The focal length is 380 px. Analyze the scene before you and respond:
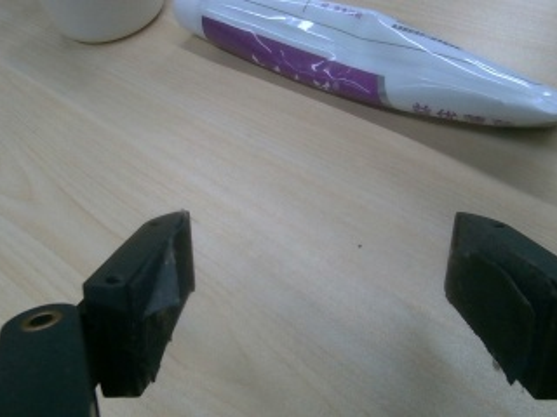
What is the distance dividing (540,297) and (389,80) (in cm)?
11.6

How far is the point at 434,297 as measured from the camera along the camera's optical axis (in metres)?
0.128

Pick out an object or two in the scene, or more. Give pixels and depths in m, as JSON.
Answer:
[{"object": "tube", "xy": [369, 59], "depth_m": 0.162}]

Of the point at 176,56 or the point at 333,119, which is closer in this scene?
the point at 333,119

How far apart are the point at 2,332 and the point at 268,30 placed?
0.164 m

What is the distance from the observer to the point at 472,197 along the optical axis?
146 mm

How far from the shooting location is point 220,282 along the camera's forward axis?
0.140m

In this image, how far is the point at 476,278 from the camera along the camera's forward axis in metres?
0.084

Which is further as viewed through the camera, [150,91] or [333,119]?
[150,91]

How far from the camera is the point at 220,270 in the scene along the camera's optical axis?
5.64 inches

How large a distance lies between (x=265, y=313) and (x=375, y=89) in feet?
0.342

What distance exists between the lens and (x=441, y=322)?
0.406ft

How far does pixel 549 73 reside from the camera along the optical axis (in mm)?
175

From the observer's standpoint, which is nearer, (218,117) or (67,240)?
(67,240)

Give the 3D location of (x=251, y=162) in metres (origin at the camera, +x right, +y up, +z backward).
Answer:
(-0.012, 0.020, -0.168)

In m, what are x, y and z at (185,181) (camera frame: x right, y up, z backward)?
(-0.041, 0.012, -0.167)

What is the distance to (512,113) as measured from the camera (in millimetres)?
137

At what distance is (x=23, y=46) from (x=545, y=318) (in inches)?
11.67
